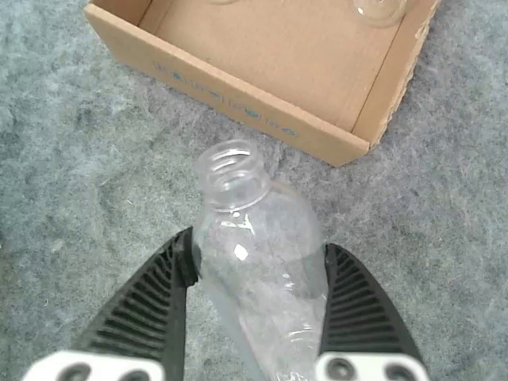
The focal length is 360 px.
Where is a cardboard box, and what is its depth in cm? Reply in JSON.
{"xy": [295, 69], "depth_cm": 23.8}
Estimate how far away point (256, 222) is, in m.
0.125
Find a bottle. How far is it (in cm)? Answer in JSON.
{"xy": [258, 252], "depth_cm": 12.3}
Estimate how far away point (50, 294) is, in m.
0.207
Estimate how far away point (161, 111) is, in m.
0.228
